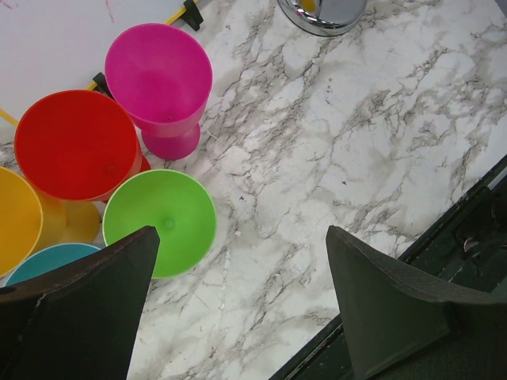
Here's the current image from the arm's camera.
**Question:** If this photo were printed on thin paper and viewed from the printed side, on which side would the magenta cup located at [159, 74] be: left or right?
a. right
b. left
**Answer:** b.

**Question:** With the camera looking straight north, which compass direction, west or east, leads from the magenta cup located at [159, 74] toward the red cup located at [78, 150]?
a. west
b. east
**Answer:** a.

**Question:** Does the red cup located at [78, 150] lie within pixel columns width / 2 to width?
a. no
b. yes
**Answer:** a.

